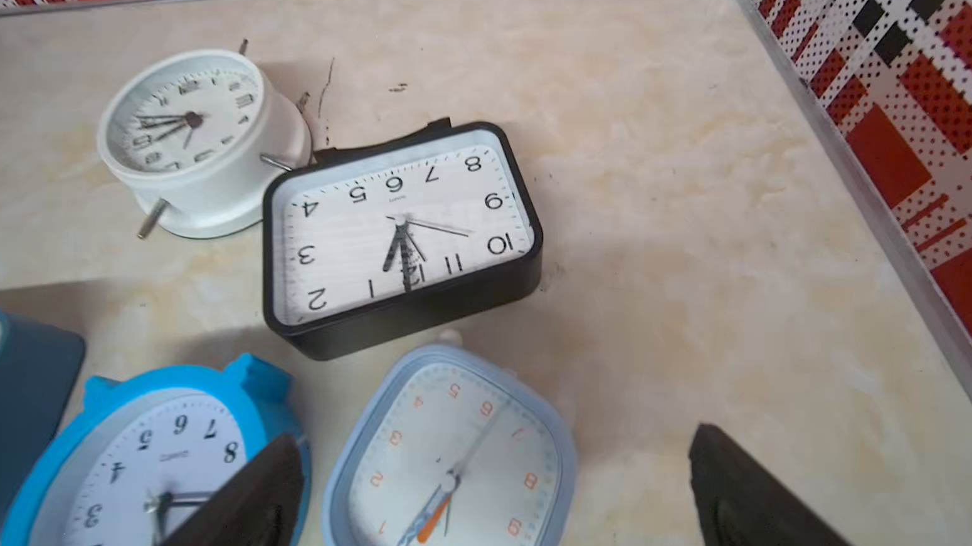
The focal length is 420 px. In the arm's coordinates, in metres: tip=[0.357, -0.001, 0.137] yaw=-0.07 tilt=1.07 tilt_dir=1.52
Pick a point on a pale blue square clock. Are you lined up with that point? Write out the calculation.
Pale blue square clock: at (448, 476)
Where the gripper would land if it went straight down: (496, 493)
Error right in the image ≈ -0.020 m
Error up in the image ≈ 0.005 m
Image right, in the arm's axes = (cos(yaw), sin(yaw)) = (cos(-0.07), sin(-0.07)) = (0.998, -0.070)
Image up, in the arm's axes = (-sin(yaw), cos(yaw)) = (0.070, 0.998)
Move = error right × image right + error up × image up = -0.020 × (0.998, -0.070) + 0.005 × (0.070, 0.998) = (-0.020, 0.006) m
Goal = tip + move = (0.357, -0.001) + (-0.020, 0.006) = (0.337, 0.005) m
Distance to move = √((-0.020)² + 0.006²) = 0.021 m
Lined up (within 0.02 m)? 0.021 ≥ 0.02, so no
